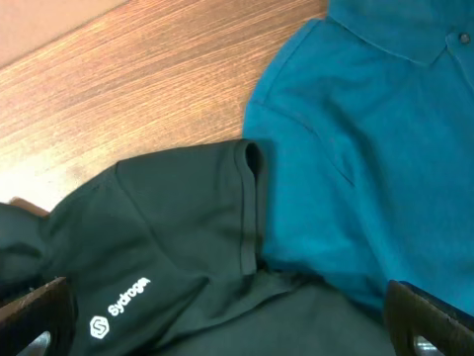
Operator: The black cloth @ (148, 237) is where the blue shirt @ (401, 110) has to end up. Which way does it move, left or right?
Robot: Left
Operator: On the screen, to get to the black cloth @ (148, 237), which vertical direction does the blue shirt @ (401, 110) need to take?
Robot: Down
